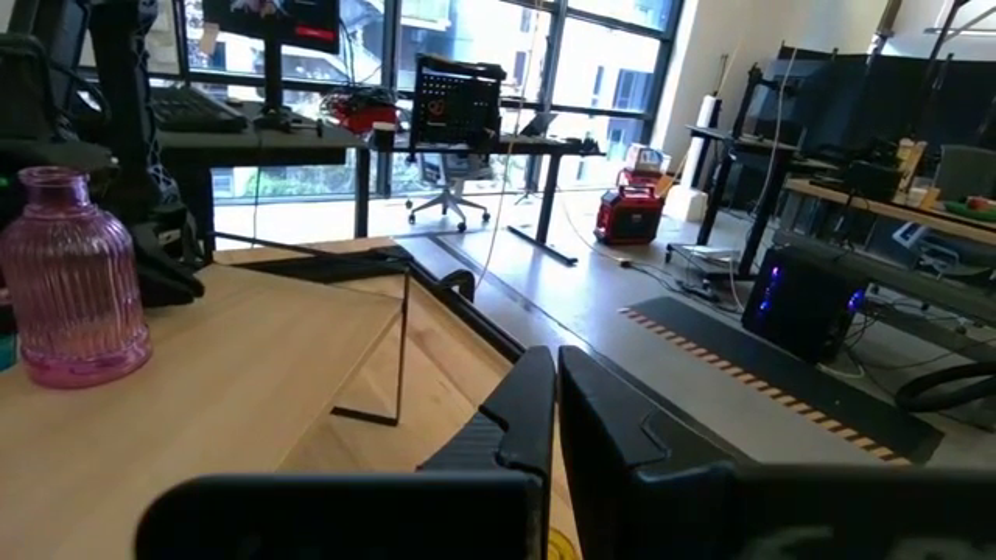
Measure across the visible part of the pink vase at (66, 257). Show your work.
True size: about 13.2 cm
Opposite edges: (50, 167), (90, 384)
Apparent size = sqrt((90 - 50)^2 + (384 - 167)^2) = 221 px
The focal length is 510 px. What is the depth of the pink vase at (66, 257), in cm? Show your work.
Depth = focal length * true size / apparent size = 510 * 13.2 / 221 = 30.5 cm
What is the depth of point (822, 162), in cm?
297.5
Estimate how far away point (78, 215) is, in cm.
29.2
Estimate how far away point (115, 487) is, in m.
0.251
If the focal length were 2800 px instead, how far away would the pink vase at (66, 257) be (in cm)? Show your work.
Depth = focal length * true size / apparent size = 2800 * 13.2 / 221 = 167.2 cm
